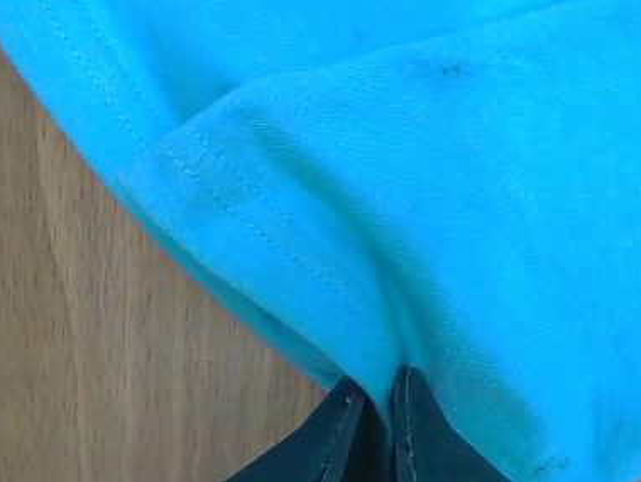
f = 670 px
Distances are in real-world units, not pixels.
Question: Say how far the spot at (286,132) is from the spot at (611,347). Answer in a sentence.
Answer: Measured point to point, the spot at (286,132) and the spot at (611,347) are 8.0 cm apart.

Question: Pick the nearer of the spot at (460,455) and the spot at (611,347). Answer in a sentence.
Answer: Of the spot at (460,455) and the spot at (611,347), nearest the camera position is the spot at (460,455).

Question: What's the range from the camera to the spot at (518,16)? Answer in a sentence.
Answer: The estimated depth of the spot at (518,16) from the camera is 12.7 cm.

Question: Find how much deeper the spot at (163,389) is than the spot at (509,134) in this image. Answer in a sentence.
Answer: The offset in depth of the spot at (163,389) relative to the spot at (509,134) is 2.5 cm.

